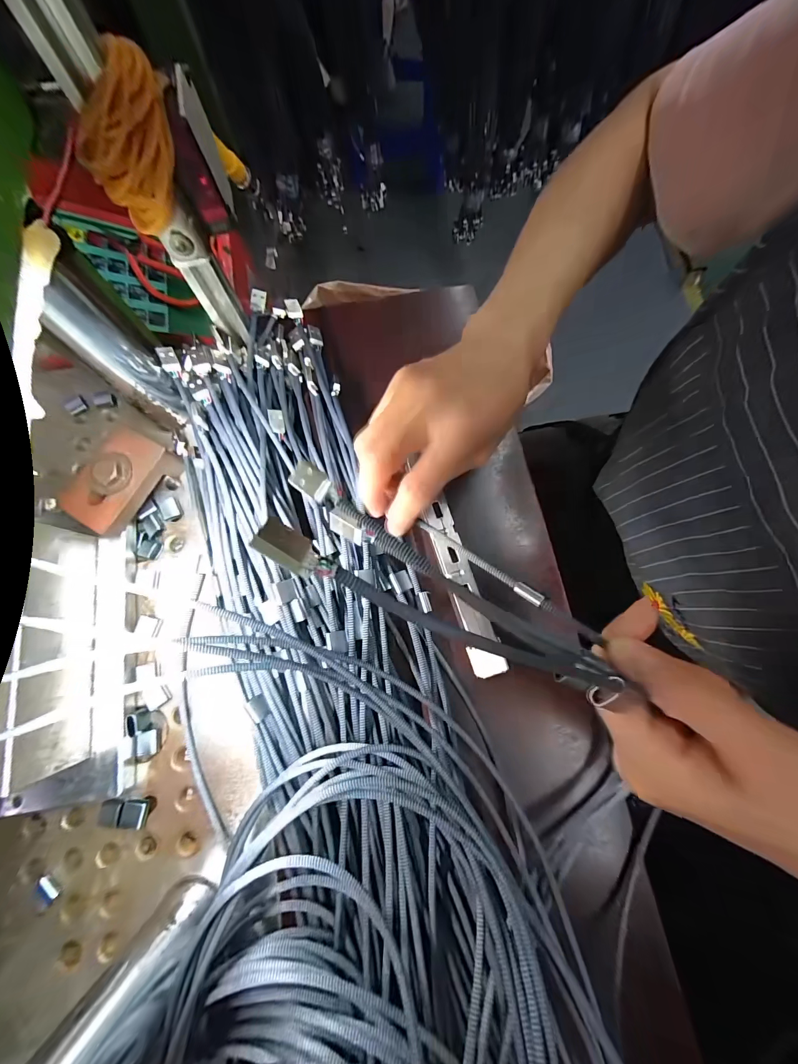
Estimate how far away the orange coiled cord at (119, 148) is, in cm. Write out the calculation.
Endpoints: (136, 43), (136, 229)
True size ~ 8.7 cm
Size in pixels = 229 - 43 = 186 px
Focal length ~ 350 px
Depth = focal length * true size / size in pixels = 350 * 8.7 / 186 = 16.4 cm
